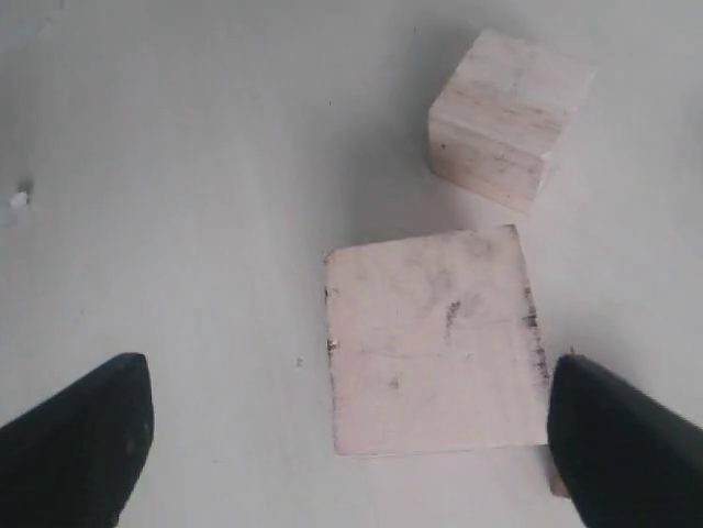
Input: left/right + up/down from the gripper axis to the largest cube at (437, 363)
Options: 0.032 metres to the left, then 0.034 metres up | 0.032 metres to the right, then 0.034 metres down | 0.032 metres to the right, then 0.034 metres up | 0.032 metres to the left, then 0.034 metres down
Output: 0.032 metres to the right, then 0.034 metres down
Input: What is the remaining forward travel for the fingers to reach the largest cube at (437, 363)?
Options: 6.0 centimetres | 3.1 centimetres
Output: 6.0 centimetres
